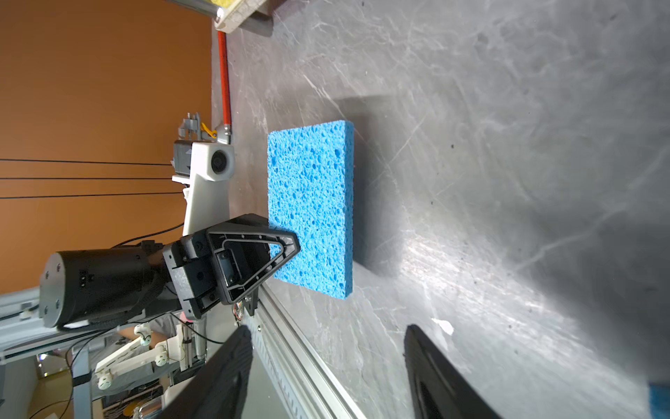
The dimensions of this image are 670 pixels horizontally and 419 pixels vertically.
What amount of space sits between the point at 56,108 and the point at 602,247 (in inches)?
31.78

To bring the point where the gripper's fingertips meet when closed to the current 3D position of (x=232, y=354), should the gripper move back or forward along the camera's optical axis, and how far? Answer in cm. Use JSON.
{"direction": "back", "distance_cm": 1.7}

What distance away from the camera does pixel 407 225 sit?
0.556 feet

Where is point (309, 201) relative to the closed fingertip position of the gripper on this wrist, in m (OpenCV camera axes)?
(-0.015, -0.053, 0.089)

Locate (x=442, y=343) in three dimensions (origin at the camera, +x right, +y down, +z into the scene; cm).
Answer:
(7.5, 8.4, 15.4)

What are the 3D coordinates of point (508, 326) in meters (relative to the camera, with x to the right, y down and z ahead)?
(0.096, 0.060, 0.125)

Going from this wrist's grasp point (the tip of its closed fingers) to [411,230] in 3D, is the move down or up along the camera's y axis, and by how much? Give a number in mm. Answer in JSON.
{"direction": "up", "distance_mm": 33}

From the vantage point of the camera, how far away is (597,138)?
0.10 metres

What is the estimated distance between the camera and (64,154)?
51.2 cm

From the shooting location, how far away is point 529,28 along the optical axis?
11.2 cm

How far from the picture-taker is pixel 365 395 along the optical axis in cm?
21.2

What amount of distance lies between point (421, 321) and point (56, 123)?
0.75 meters

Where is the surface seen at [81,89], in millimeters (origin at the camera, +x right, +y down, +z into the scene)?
(-525, -228, 498)

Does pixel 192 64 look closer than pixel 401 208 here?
No

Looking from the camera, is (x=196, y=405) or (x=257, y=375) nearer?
(x=196, y=405)

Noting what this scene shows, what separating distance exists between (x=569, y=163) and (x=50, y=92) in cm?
79.2

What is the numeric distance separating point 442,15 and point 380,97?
0.06 metres

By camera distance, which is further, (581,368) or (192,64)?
(192,64)

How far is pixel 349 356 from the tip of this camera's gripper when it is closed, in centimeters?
16.0

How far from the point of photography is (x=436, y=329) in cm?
15.6

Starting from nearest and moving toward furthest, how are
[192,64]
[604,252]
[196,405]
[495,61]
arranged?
[196,405], [604,252], [495,61], [192,64]

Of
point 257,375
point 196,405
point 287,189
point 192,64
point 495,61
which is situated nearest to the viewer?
point 196,405

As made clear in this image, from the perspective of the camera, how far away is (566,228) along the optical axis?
105 millimetres

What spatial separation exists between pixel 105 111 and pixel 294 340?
62.4 cm

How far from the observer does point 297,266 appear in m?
0.20

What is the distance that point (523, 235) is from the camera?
0.385 ft

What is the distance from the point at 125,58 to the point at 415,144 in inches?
26.75
